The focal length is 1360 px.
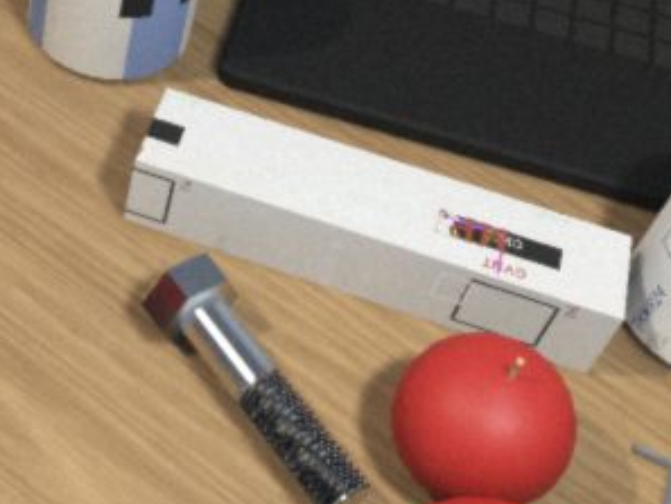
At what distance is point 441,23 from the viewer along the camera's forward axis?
64.9 centimetres

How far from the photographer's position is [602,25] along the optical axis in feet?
2.212

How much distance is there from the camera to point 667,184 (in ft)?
2.025

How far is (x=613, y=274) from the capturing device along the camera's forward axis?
21.29 inches

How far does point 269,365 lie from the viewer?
49.4 centimetres
